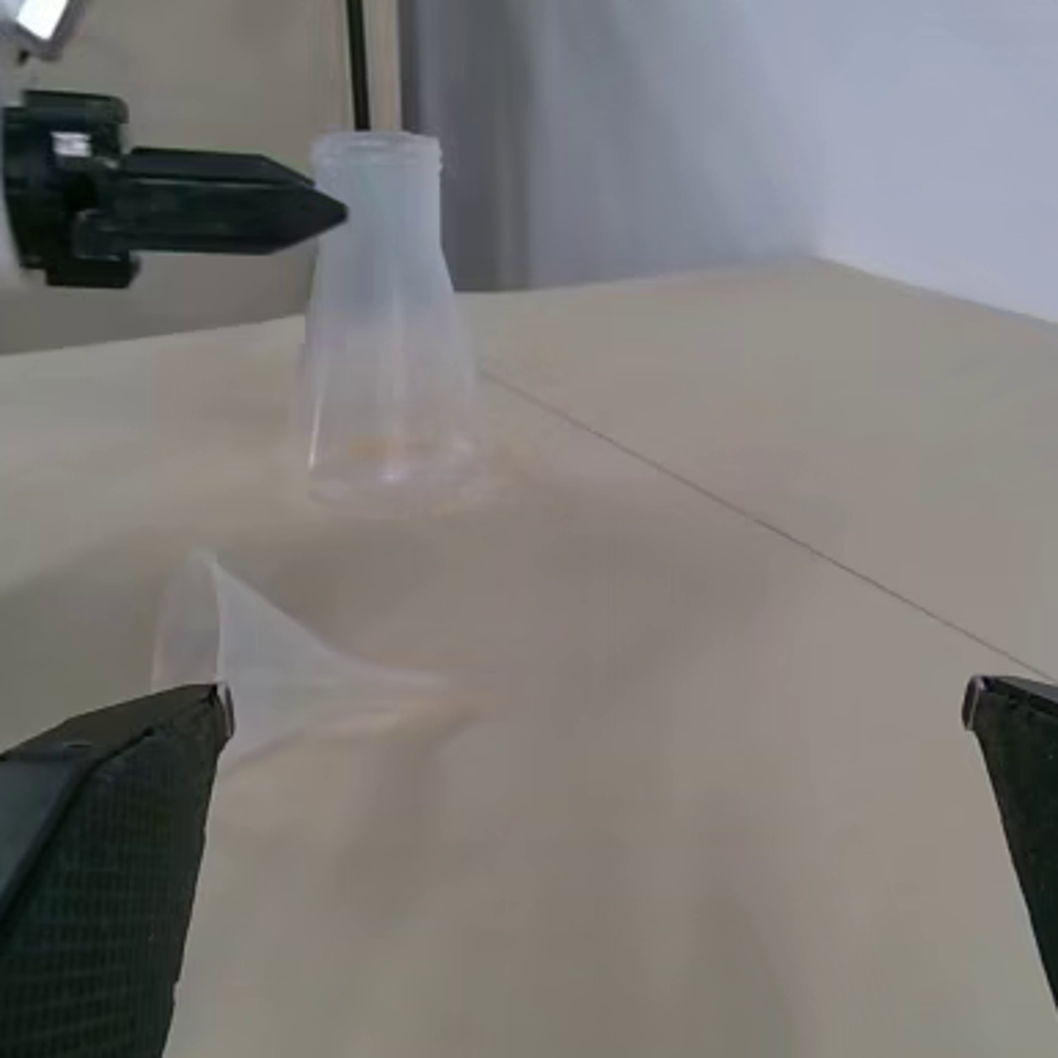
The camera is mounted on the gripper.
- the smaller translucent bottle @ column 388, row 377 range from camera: 16.3 inches
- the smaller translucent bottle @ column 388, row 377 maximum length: 5.5 inches
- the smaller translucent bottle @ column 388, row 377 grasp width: 2.3 inches
